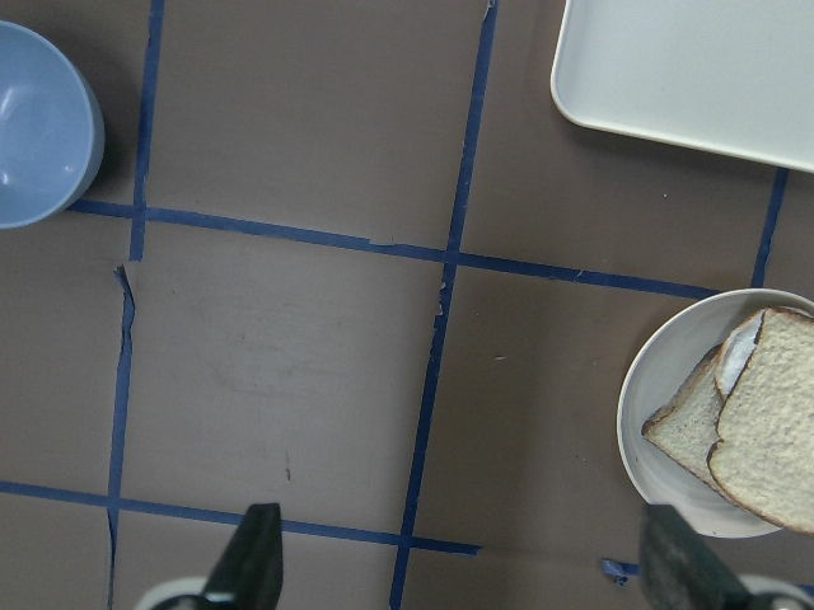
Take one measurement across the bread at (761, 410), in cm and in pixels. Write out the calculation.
True span ≈ 14.7 cm
Edges: (761, 325), (761, 516)
Span in pixels = 516 - 325 = 191 px
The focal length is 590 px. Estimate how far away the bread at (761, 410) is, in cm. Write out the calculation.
Distance = focal length * true span / span in pixels = 590 * 14.7 / 191 = 45.4 cm
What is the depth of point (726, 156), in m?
0.450
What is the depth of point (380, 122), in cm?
44.3
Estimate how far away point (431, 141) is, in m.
0.445
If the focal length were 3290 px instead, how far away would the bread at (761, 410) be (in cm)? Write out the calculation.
Distance = focal length * true span / span in pixels = 3290 * 14.7 / 191 = 253.2 cm
